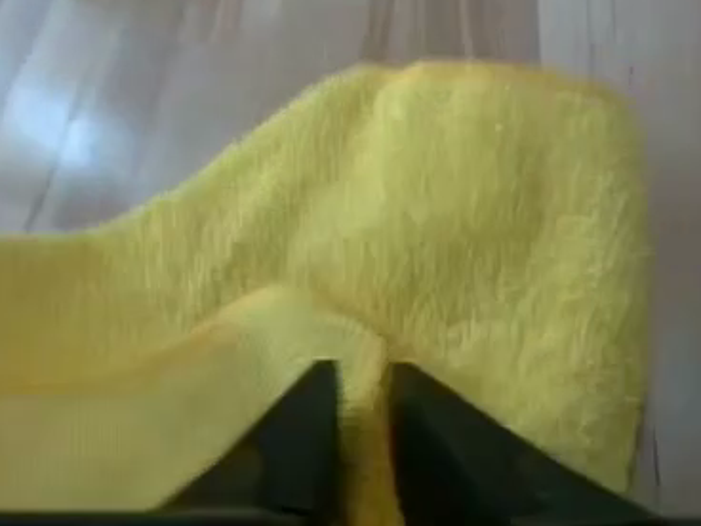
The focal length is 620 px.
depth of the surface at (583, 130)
From the lens, the surface at (583, 130) is about 13.4 cm away.
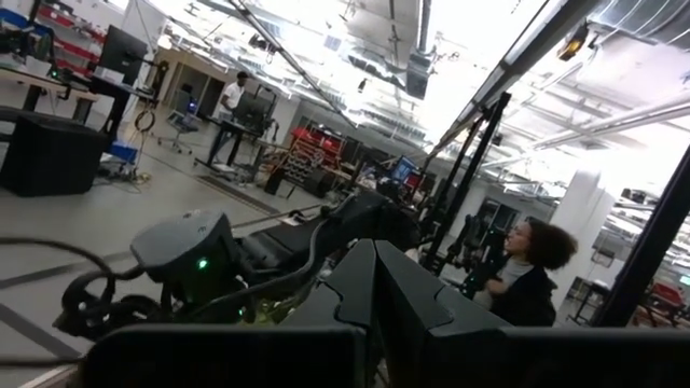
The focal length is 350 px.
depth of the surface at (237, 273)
From the lens, the surface at (237, 273) is about 32.0 cm away.
